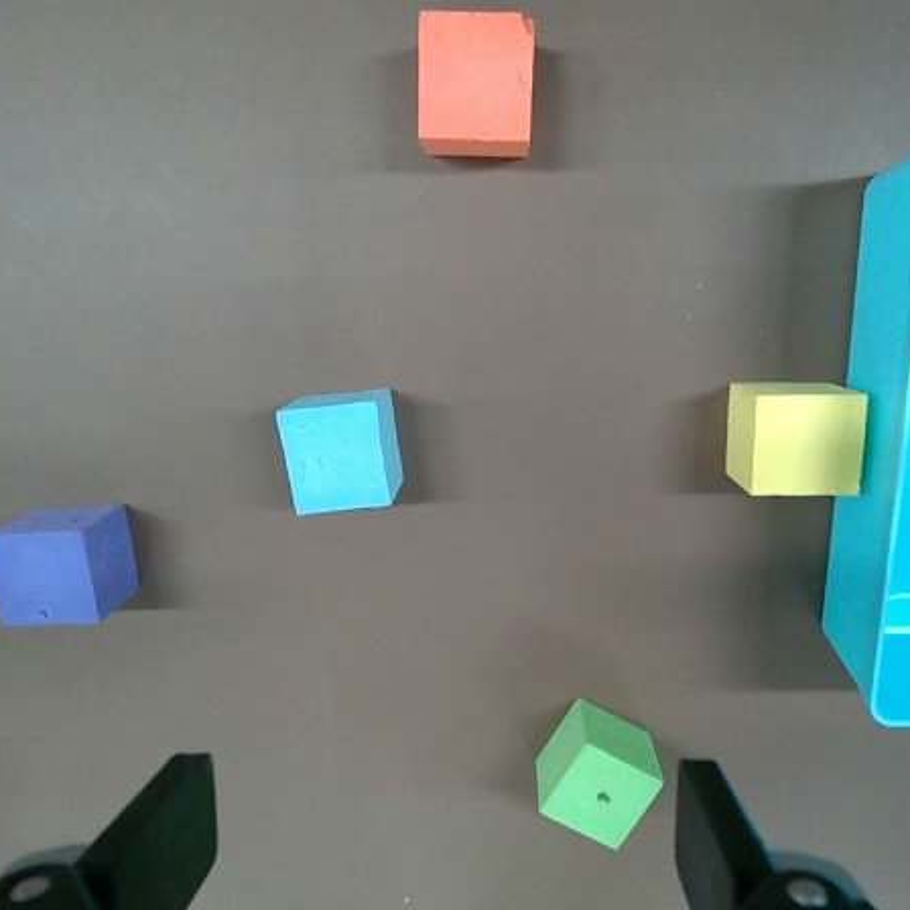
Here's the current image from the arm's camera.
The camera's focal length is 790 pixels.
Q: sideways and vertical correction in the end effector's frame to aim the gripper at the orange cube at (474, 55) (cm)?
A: Left by 0.2 centimetres, up by 25.4 centimetres.
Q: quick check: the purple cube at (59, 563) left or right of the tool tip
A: Left.
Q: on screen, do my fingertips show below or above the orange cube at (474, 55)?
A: Below.
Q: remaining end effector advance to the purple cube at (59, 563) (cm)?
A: Around 31.2 centimetres.
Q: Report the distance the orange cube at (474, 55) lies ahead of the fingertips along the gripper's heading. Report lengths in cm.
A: Around 26.9 centimetres.
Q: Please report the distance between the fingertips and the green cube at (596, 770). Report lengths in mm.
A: Around 370 millimetres.
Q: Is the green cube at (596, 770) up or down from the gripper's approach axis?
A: Down.
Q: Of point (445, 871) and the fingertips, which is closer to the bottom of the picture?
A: Point (445, 871).
